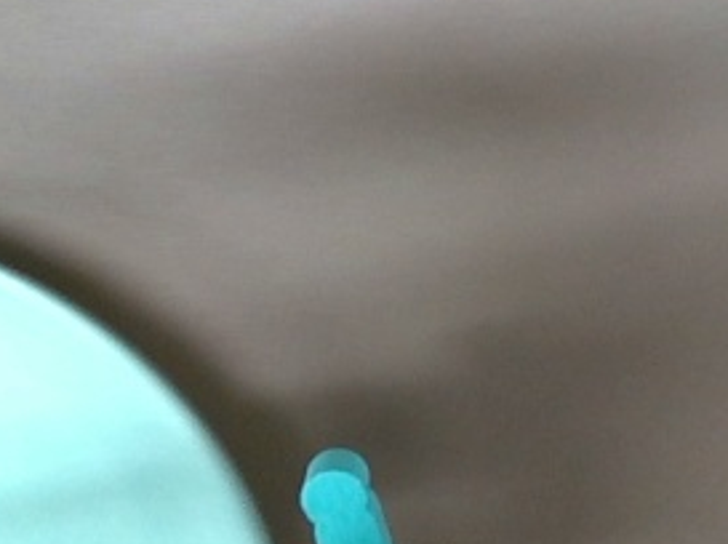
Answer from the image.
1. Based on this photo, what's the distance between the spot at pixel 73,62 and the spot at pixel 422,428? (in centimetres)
11.4 centimetres
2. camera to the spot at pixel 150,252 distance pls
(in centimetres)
23.7 centimetres
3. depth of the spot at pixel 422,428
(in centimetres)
24.5 centimetres
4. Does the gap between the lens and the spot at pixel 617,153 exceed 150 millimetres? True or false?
true
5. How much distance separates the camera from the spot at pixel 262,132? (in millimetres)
228 millimetres
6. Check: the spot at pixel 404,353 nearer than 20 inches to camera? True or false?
true
